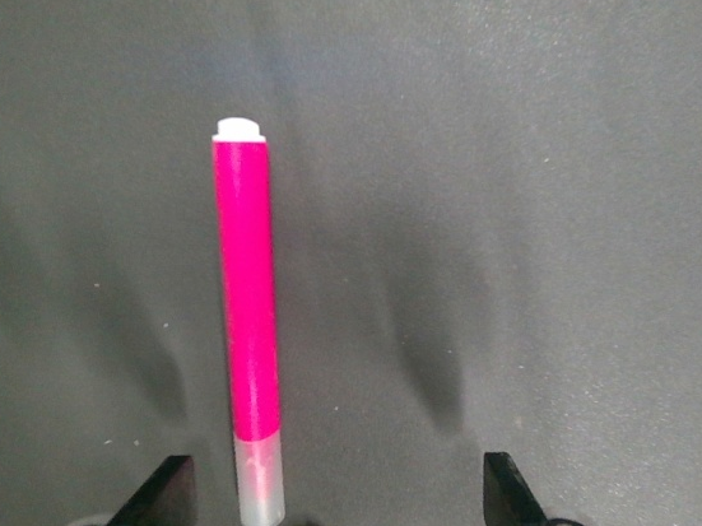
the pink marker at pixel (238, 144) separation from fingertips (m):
0.112
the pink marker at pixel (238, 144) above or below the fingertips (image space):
above
